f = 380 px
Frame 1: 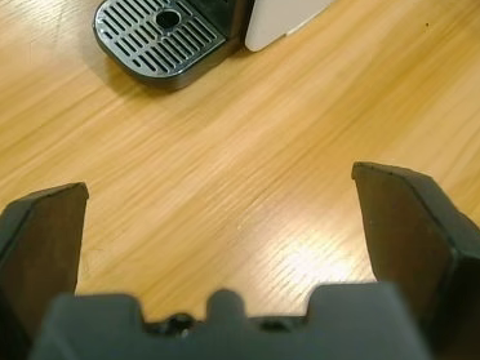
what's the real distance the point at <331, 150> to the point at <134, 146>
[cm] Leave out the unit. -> 15.2
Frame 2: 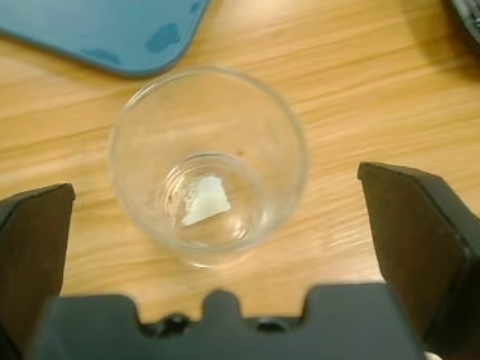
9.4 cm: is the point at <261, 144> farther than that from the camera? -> yes
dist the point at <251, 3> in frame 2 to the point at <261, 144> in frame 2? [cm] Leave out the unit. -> 9.9
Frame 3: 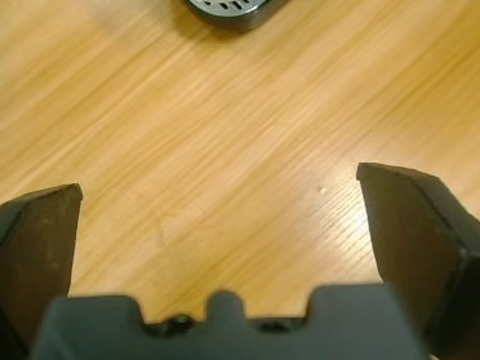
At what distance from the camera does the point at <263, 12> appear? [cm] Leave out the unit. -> 25.7
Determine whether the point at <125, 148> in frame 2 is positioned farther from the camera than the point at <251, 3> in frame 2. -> no
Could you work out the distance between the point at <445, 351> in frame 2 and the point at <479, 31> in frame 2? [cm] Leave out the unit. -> 21.1
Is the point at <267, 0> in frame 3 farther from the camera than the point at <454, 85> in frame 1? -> no
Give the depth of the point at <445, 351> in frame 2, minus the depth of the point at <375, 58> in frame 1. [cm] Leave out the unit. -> -27.0
